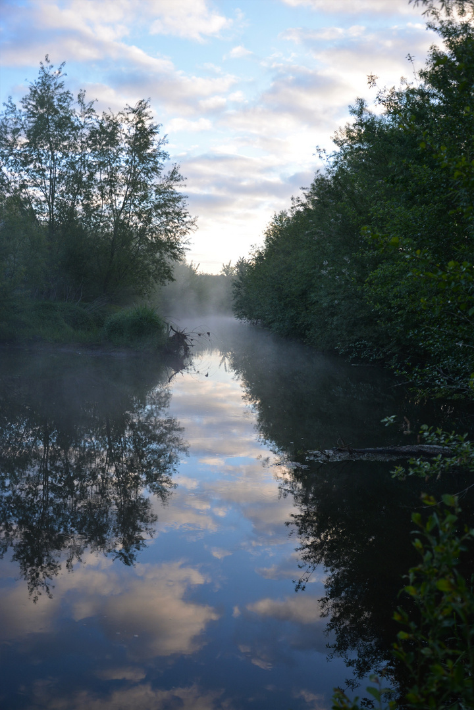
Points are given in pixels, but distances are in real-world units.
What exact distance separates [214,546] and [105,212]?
88.5ft

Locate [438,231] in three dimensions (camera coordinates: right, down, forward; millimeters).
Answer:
(3653, -2254, 9719)

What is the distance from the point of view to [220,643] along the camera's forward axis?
398 cm

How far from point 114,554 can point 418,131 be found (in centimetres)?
586

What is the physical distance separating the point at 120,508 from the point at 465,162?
5226mm

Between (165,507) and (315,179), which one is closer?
(165,507)

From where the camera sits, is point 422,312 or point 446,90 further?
point 446,90

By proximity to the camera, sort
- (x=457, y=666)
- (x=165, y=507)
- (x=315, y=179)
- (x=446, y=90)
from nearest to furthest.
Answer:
(x=457, y=666) → (x=165, y=507) → (x=446, y=90) → (x=315, y=179)

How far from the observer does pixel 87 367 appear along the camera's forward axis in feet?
63.2

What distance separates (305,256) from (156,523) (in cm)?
2174

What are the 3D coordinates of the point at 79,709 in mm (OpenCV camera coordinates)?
(-951, 2148, 3242)

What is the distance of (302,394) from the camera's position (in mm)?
15414

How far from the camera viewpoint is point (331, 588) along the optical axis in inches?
191

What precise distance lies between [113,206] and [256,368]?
14.3 metres

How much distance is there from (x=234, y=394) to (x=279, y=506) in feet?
28.5

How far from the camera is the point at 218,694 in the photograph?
3.44 metres

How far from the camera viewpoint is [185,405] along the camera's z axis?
43.4ft

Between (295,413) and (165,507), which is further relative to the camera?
(295,413)

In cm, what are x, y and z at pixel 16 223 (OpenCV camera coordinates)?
(-936, -557, 2267)

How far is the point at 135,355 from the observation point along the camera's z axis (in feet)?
77.8

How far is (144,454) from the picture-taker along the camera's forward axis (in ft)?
29.1

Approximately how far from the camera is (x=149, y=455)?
8844mm

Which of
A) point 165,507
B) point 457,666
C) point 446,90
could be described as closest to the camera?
point 457,666
